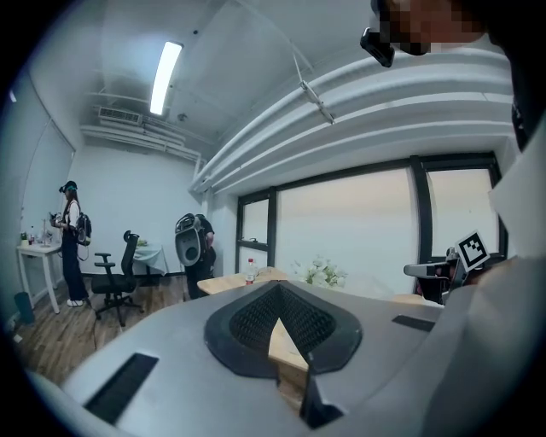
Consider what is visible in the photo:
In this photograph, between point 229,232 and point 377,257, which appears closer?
point 377,257

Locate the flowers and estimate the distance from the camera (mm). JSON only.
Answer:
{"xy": [322, 272], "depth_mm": 412}

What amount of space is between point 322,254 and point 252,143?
133.7 cm

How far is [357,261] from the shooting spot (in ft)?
3.391

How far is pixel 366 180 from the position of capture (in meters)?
1.041

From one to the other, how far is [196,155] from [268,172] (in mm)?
1882

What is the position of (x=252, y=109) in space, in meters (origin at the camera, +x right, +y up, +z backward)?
(-0.366, 1.771, -1.724)

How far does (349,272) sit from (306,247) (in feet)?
1.694

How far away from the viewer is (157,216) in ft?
6.444

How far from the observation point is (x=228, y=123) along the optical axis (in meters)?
2.073

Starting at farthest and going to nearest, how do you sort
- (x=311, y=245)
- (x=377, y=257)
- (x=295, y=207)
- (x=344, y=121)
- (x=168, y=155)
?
(x=168, y=155), (x=295, y=207), (x=311, y=245), (x=377, y=257), (x=344, y=121)

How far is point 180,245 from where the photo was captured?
1.297 meters

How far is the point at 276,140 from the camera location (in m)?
1.069

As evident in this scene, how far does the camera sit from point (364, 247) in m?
1.008

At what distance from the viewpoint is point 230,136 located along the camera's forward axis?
2.103 m

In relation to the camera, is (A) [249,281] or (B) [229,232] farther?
(B) [229,232]

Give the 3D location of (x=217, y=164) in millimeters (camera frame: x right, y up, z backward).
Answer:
(-715, 682, -1487)

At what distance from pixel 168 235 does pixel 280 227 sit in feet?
7.236
